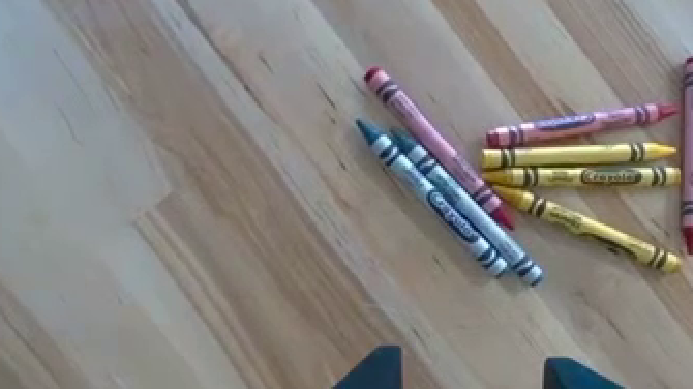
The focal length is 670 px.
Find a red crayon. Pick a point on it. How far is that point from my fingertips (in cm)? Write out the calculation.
Where the fingertips would meet: at (493, 380), depth: about 10.9 cm
Red crayon: at (381, 81), depth: about 28.6 cm
Forward = object depth - fingertip depth = 28.6 - 10.9 = 17.7 cm
Right of the fingertips: about -3.0 cm
Down from the fingertips: about -9.7 cm
Total distance = sqrt(forward^2 + right^2 + down^2) = sqrt(17.7^2 + (-3.0)^2 + (-9.7)^2) = 20.4 cm
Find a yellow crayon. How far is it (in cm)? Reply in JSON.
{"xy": [656, 257], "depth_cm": 30.2}
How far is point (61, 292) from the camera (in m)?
0.267
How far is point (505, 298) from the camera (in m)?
0.296
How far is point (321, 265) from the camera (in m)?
0.284
